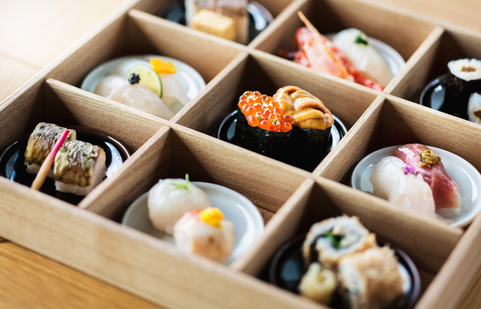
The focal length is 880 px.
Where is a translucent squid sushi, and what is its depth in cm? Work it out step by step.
Location: (403, 186)
Opposite edges: (376, 165), (434, 211)
Size in pixels = sqrt((434 - 376)^2 + (211 - 165)^2) = 74 px
True size ≈ 4.9 cm
Distance = focal length * true size / size in pixels = 880 * 4.9 / 74 = 58.3 cm
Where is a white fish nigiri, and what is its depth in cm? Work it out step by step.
Location: (132, 95)
Opposite edges: (99, 82), (173, 113)
Size in pixels = sqrt((173 - 99)^2 + (113 - 82)^2) = 80 px
True size ≈ 6.0 cm
Distance = focal length * true size / size in pixels = 880 * 6.0 / 80 = 66.0 cm
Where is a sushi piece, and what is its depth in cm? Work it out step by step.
Location: (325, 55)
Opposite edges: (295, 36), (381, 90)
Size in pixels = sqrt((381 - 295)^2 + (90 - 36)^2) = 102 px
True size ≈ 8.3 cm
Distance = focal length * true size / size in pixels = 880 * 8.3 / 102 = 71.6 cm
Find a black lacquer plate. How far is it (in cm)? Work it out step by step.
Location: (231, 136)
Opposite edges: (218, 130), (338, 142)
Size in pixels = sqrt((338 - 218)^2 + (142 - 130)^2) = 121 px
True size ≈ 8.9 cm
Distance = focal length * true size / size in pixels = 880 * 8.9 / 121 = 64.7 cm
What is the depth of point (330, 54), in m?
0.704
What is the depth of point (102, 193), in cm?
55.5
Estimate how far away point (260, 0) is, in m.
0.809
